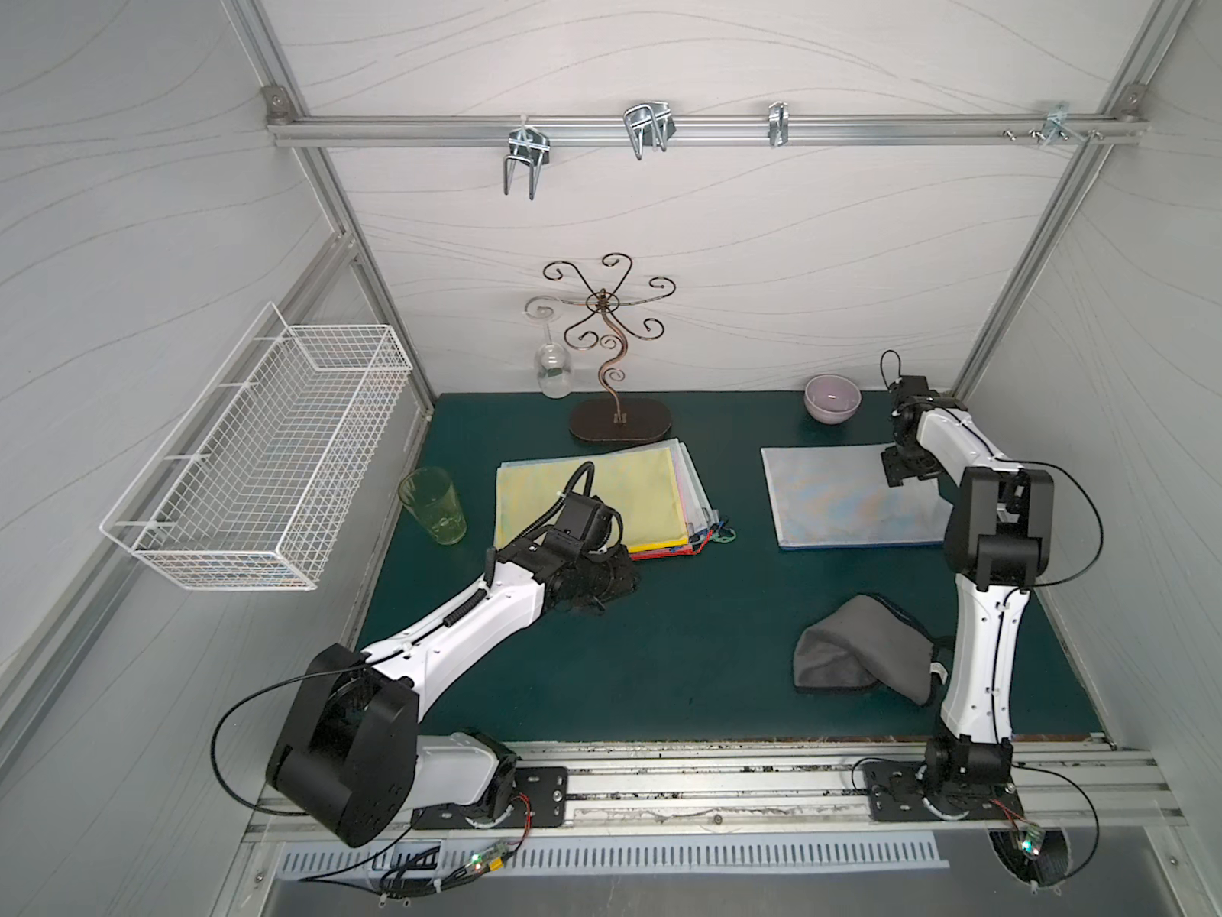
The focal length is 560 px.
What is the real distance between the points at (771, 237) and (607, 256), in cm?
29.2
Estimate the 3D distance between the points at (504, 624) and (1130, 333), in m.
0.941
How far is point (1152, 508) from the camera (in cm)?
78.2
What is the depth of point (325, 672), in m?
0.433
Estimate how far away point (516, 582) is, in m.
0.578
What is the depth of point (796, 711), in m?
0.831
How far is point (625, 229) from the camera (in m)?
0.966
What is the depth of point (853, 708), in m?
0.841
